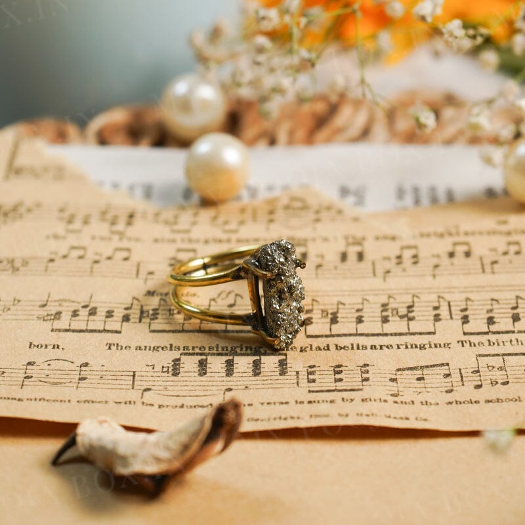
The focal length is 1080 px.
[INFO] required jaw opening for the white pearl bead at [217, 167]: 14 mm
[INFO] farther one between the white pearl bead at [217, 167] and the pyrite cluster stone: The white pearl bead
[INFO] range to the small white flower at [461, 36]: 219 mm
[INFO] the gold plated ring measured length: 25 mm
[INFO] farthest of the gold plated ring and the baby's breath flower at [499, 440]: The gold plated ring
